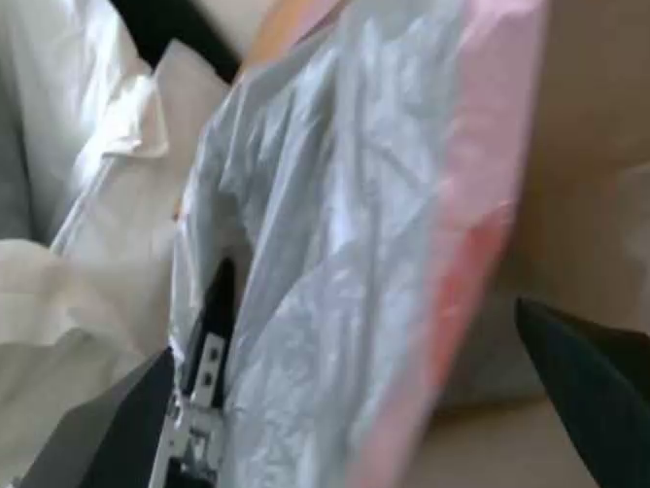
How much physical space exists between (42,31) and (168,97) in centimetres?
18.5

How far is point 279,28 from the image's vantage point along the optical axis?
0.625 meters

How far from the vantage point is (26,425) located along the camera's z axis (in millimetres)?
418

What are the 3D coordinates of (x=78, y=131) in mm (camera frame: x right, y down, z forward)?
(-355, -121, 669)

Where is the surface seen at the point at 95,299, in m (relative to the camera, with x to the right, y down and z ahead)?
(-0.244, 0.045, 0.489)

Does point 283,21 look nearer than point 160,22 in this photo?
Yes

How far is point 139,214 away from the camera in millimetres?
621

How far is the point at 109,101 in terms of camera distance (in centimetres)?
67.3

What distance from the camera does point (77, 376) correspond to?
46.8 cm

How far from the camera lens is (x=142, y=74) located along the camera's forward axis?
714 mm

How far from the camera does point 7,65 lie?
654 millimetres

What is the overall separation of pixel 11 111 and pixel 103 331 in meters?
0.355

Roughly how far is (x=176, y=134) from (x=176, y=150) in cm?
2.0

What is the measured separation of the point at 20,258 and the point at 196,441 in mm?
327

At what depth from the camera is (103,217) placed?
59.7cm

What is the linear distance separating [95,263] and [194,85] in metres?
0.279

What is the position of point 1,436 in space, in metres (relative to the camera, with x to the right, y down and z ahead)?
(-0.277, 0.124, 0.386)

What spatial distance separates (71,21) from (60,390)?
1.396ft

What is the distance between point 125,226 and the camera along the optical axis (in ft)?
1.993
